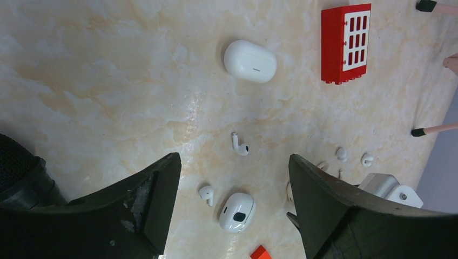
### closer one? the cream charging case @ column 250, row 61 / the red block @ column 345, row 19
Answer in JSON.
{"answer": "cream charging case"}

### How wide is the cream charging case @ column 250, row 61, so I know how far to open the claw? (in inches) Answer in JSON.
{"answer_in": 1.5}

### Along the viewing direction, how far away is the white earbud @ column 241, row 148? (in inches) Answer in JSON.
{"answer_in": 11.4}

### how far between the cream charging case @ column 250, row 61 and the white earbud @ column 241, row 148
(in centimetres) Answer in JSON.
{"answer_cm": 10.5}

